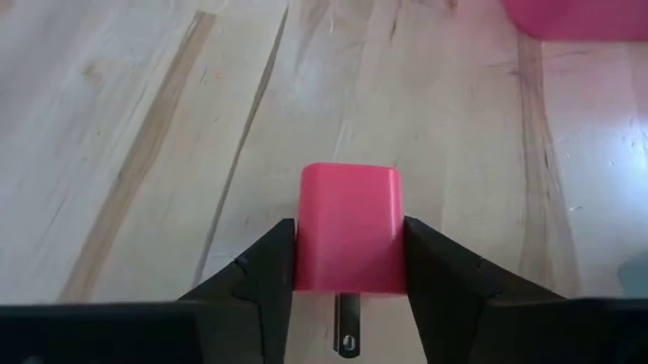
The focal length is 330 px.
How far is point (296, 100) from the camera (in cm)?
14.9
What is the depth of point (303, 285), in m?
0.09
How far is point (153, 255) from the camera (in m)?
0.12
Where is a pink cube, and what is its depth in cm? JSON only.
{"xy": [349, 228], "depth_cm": 9.4}
